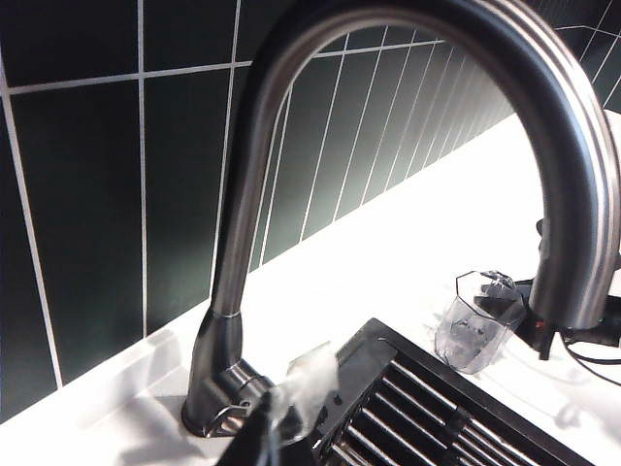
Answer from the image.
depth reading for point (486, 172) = 107 cm
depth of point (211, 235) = 41 cm
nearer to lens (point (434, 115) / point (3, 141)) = point (3, 141)
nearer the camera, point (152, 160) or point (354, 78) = point (152, 160)
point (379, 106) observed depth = 57 cm
